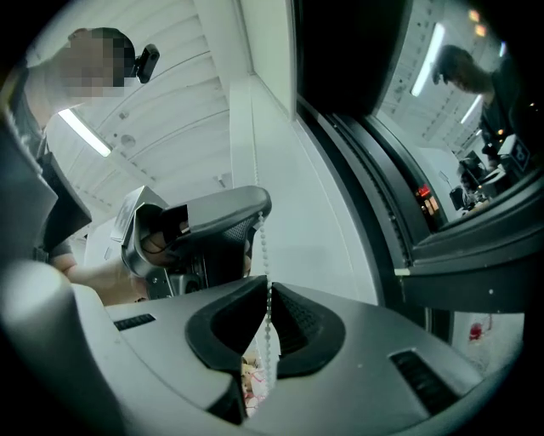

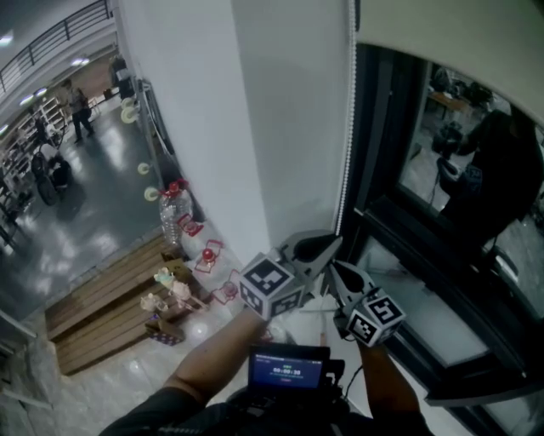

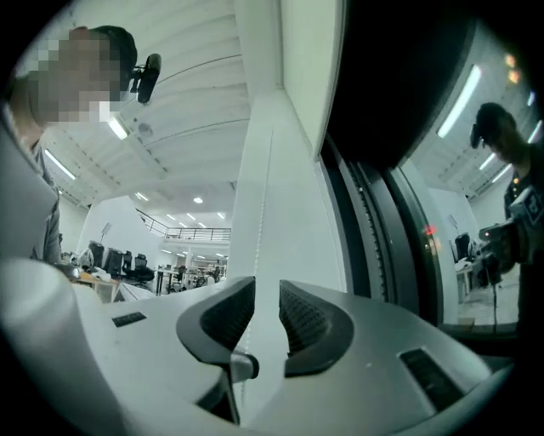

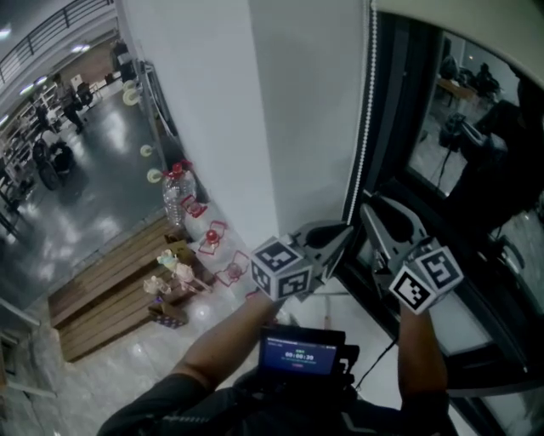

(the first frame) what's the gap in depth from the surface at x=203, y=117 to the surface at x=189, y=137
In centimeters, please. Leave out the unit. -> 18.0
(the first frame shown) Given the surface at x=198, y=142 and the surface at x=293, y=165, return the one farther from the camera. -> surface at x=198, y=142
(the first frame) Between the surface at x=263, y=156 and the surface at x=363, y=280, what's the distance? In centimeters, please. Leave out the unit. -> 36.7
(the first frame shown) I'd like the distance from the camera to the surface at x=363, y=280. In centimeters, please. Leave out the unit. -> 19.6
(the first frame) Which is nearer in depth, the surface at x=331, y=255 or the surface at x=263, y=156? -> surface at x=331, y=255
